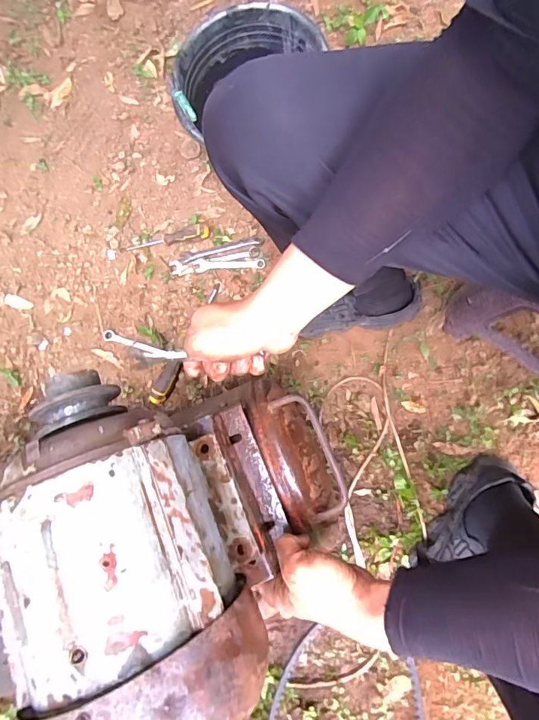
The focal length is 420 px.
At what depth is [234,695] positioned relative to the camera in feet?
0.94

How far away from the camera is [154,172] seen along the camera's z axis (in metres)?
0.87

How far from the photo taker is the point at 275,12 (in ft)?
2.16

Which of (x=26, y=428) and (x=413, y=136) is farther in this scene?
(x=26, y=428)

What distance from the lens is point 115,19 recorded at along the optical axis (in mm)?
905

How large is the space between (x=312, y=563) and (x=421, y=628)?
98 millimetres

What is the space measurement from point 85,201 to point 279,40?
1.622 feet

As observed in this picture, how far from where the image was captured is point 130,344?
828 millimetres

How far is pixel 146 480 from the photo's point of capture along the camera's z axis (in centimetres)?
31.4

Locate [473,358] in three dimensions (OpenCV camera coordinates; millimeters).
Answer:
(367, -5, 756)

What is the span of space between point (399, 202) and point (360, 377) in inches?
19.64

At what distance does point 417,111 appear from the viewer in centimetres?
28.2

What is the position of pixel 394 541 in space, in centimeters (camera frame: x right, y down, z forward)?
(20.4, 29.1, 71.4)

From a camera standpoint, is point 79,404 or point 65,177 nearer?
point 79,404

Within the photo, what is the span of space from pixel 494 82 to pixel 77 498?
0.39m

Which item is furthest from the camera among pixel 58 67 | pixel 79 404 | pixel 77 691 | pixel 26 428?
pixel 58 67

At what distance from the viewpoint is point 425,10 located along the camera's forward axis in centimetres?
82.1

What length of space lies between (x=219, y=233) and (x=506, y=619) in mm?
734

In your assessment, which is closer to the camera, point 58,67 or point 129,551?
point 129,551

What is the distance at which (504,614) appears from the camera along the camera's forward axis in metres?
0.30

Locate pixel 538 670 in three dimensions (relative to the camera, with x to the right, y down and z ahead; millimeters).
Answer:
(170, 194, 282)

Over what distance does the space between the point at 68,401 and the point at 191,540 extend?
14.8 cm

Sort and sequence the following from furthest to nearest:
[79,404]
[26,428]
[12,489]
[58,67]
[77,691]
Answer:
[58,67] → [26,428] → [79,404] → [12,489] → [77,691]
